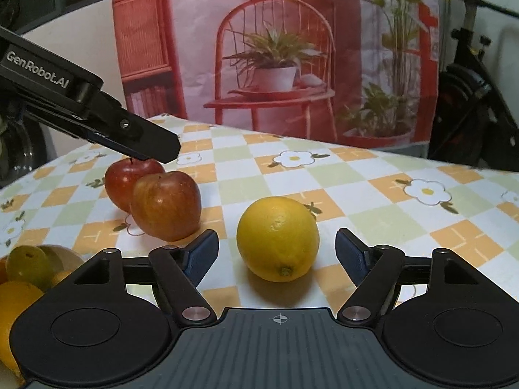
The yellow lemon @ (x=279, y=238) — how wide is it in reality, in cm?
About 5 centimeters.
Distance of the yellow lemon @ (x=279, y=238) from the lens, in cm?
About 16 centimeters.
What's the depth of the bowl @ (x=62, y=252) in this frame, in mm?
About 171 millimeters.
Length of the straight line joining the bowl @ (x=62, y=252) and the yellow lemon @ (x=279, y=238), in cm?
About 19 centimeters.
